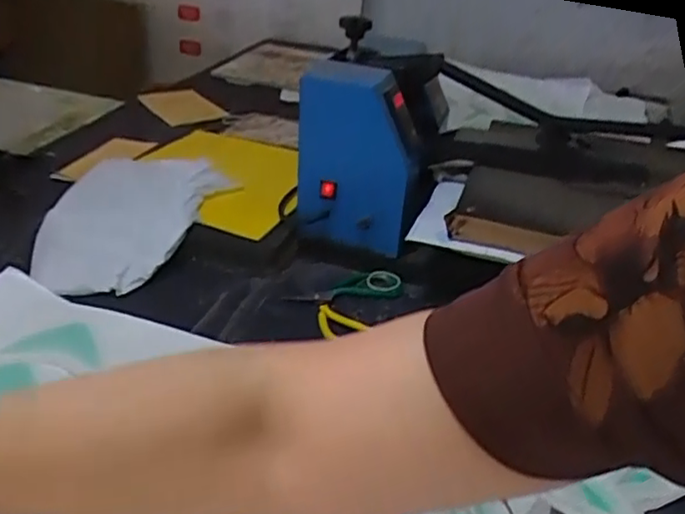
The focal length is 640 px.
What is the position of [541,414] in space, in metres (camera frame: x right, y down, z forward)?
(0.076, 0.061, 0.248)

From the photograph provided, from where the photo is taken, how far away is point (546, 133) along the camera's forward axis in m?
0.894

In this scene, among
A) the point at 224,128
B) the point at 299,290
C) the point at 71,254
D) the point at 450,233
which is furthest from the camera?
the point at 224,128

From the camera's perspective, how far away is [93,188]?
1.023 meters

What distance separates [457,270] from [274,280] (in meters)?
0.268

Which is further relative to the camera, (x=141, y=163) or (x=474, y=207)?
(x=141, y=163)

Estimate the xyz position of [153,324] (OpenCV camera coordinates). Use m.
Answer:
(-0.247, 0.088, 0.841)

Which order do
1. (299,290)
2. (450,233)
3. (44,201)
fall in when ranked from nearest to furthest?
1. (450,233)
2. (299,290)
3. (44,201)

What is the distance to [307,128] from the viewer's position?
35.37 inches

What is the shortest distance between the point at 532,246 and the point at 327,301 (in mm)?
287

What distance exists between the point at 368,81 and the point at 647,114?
3.081 ft

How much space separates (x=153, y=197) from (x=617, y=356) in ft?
2.977

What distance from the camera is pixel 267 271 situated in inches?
37.28

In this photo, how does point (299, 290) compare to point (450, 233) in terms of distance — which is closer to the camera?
point (450, 233)

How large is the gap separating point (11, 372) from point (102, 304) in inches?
5.79

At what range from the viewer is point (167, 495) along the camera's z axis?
29.8 cm

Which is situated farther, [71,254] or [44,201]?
[44,201]

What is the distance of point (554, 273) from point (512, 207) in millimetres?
635

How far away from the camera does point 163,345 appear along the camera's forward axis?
84.8cm

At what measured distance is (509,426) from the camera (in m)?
0.254

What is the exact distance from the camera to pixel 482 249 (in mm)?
828

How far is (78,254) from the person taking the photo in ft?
3.417

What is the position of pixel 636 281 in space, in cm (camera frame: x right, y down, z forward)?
(10.2, 0.9, 22.4)
